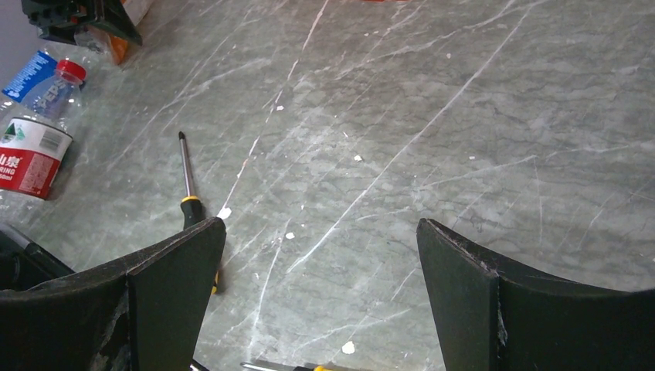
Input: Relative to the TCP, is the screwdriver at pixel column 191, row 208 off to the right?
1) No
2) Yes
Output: 1
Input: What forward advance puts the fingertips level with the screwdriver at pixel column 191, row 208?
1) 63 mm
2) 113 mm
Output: 2
